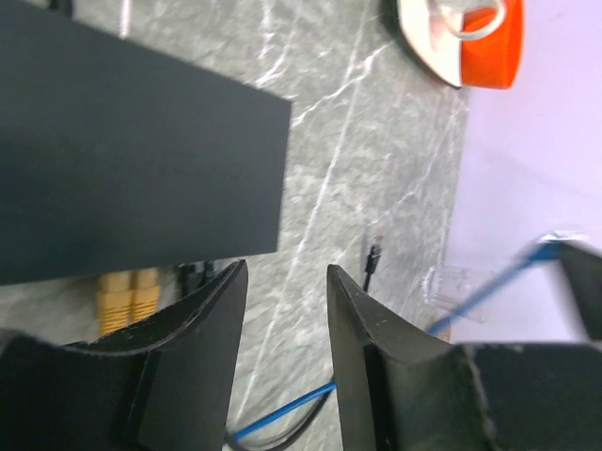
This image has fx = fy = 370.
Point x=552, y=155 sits 582 millimetres from the camera.
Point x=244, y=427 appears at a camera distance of 286 millimetres.
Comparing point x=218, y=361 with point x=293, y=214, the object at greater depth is point x=293, y=214.
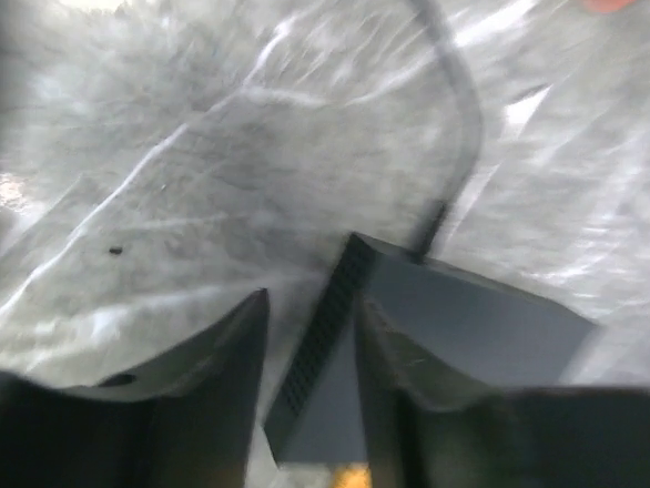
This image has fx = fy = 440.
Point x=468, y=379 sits 77 millimetres from the camera.
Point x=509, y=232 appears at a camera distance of 214 millimetres.
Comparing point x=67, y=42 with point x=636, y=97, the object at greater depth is point x=636, y=97.
